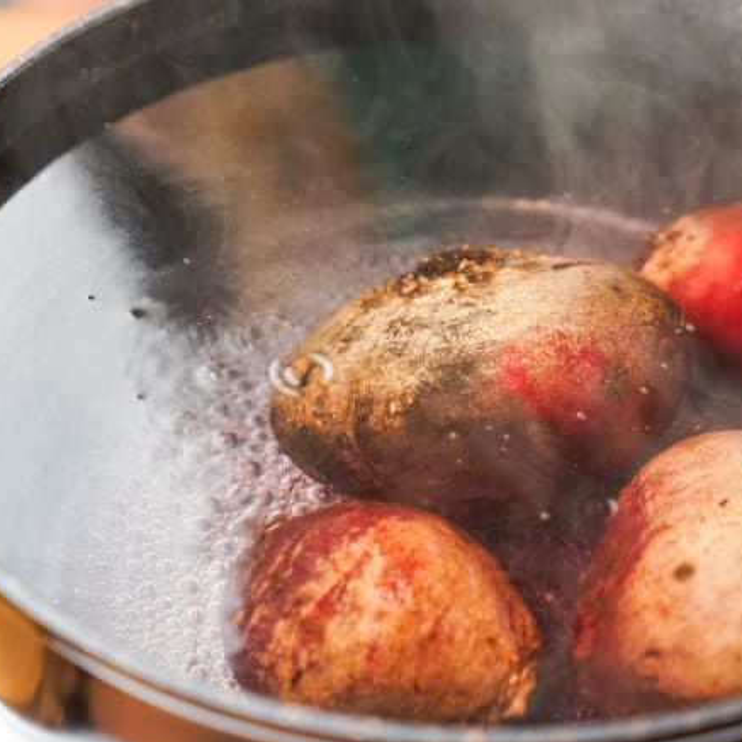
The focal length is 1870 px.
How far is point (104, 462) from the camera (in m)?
0.458
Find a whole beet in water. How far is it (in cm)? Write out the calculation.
Pixel: (483, 384)
Opposite edges: (272, 418), (686, 350)
Size in the image = sqrt((686 - 272)^2 + (418 - 350)^2) = 420 px
Physical size ≈ 9.5 cm
Distance = focal length * physical size / size in the image = 1870 * 9.5 / 420 = 42.3 cm
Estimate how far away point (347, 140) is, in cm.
53.0
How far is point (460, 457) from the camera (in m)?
0.419
